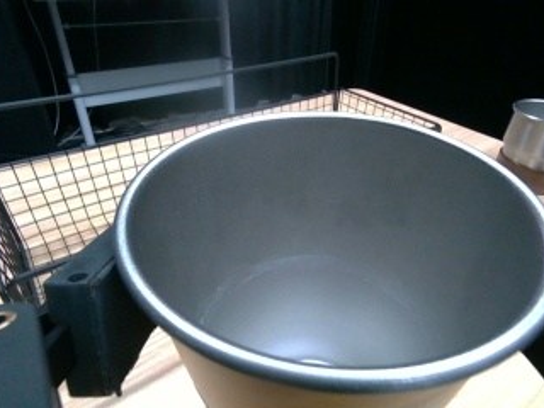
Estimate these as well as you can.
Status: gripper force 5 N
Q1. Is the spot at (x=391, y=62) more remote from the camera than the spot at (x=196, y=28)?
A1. No.

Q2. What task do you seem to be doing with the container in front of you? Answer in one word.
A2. Holding

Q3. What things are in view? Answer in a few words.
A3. Large pot, wire basket, metal cup, wooden table, shelf

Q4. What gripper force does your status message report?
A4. The reported gripper force is 5 N.

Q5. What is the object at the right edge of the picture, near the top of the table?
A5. It is a small silver metal cup.

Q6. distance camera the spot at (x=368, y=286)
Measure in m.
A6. Approx. 0.12 m.

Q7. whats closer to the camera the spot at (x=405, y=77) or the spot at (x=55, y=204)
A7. The spot at (x=55, y=204).

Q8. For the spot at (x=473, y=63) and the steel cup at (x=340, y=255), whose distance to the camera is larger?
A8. The spot at (x=473, y=63).

